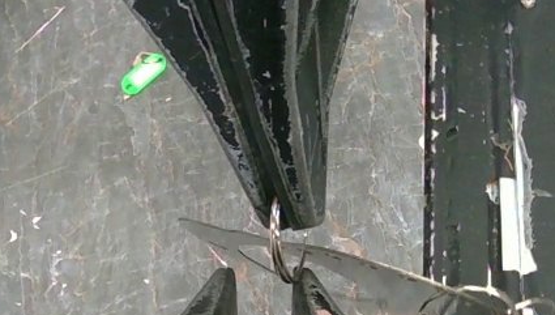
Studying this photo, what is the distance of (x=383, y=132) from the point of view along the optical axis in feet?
1.480

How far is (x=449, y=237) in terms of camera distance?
401mm

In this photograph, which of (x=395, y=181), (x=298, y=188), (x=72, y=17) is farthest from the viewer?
(x=72, y=17)

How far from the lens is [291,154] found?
110mm

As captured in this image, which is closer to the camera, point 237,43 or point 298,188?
point 237,43

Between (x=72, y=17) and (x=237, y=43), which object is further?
(x=72, y=17)

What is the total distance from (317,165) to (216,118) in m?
0.029

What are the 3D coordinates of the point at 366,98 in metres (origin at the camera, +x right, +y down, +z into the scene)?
(0.072, -0.047, 0.469)

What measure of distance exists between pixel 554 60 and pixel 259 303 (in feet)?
0.959

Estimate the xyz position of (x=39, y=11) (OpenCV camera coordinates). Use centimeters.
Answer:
(-25.4, -15.5, 61.1)

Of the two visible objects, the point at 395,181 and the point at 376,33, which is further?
the point at 376,33

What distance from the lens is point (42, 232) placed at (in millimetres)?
483

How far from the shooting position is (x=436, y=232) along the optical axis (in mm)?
405

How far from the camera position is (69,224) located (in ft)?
1.576

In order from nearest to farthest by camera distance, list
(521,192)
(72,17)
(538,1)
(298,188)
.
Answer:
(298,188) < (521,192) < (538,1) < (72,17)

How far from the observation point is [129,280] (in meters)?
0.444

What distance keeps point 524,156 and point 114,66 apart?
374 mm

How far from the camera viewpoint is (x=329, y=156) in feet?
1.488

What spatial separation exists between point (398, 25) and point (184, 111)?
200 mm

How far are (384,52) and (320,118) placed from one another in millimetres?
373

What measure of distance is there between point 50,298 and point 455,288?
31.8 cm

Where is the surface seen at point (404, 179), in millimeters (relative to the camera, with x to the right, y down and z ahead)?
(96, 17, 429)

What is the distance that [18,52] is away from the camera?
0.591 meters
